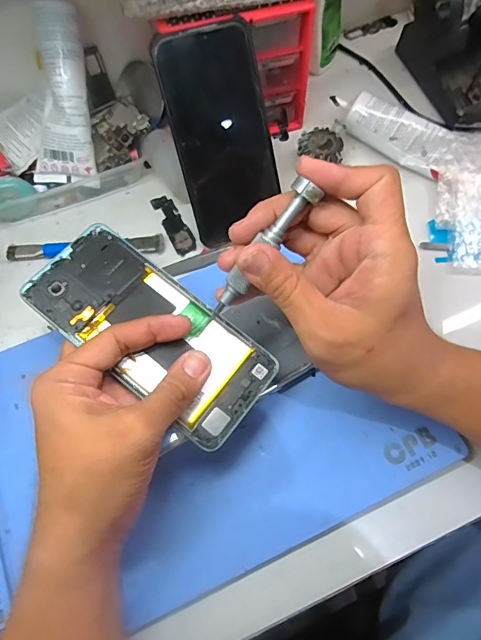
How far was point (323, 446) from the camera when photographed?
32.4 centimetres

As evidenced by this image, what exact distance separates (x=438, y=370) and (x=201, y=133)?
0.25 metres

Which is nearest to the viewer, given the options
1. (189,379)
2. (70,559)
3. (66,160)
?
(70,559)

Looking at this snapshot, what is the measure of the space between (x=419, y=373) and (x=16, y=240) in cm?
35.7

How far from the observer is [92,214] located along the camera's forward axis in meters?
0.43

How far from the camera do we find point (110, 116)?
1.407 ft

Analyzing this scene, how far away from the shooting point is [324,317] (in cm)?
24.2

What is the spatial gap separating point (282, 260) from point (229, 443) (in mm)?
144

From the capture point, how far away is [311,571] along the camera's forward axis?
1.127ft

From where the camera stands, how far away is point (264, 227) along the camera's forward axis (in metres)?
0.26

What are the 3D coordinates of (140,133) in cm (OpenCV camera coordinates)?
(-9.2, -17.2, 42.4)

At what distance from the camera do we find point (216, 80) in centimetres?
36.0

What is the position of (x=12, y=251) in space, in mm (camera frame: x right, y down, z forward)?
(-203, -62, 411)

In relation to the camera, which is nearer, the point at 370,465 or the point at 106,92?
the point at 370,465

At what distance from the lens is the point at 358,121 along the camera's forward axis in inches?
16.89

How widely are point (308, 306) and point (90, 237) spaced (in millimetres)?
168

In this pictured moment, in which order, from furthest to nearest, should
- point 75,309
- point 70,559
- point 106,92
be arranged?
point 106,92, point 75,309, point 70,559

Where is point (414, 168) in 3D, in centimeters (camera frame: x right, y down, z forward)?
(16.2, -14.0, 42.7)

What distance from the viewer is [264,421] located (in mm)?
333

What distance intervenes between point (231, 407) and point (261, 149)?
217mm

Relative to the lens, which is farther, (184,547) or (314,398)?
(314,398)

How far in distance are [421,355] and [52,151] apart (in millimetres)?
349
